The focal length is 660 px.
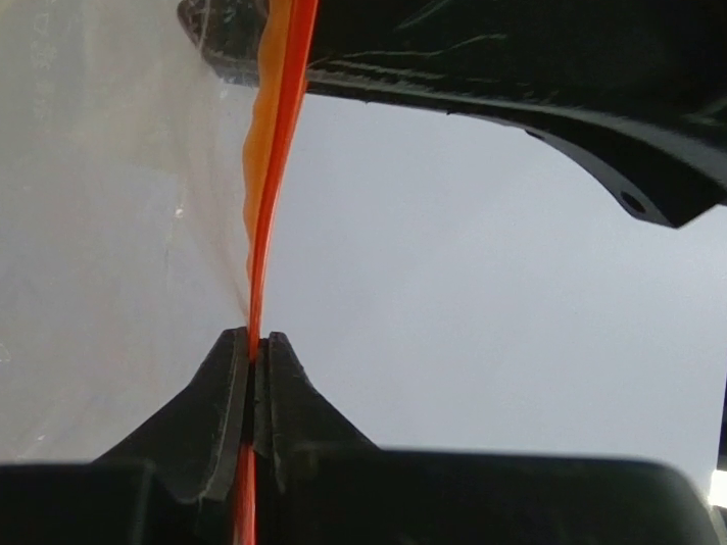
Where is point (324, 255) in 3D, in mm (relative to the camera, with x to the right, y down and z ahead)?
(-43, -17, 681)

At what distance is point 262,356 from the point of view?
123 mm

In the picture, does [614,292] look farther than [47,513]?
Yes

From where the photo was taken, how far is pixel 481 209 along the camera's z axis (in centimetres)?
73.0

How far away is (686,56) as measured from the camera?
112 millimetres

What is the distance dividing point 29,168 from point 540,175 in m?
0.524

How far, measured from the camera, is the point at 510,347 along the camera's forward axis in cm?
73.1

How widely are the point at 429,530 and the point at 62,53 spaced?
50.9 centimetres

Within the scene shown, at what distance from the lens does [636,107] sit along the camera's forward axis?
11.1cm

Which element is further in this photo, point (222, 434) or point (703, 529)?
point (222, 434)

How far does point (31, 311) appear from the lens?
18.70 inches

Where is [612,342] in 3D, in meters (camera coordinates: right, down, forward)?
(0.261, 0.075, 0.762)

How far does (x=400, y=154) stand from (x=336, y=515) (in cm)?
69.1

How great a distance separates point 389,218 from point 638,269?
28.4 cm

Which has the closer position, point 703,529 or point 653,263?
point 703,529

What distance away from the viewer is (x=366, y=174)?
0.697 meters

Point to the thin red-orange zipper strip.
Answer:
[286,104]

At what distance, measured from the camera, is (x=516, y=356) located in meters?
0.732
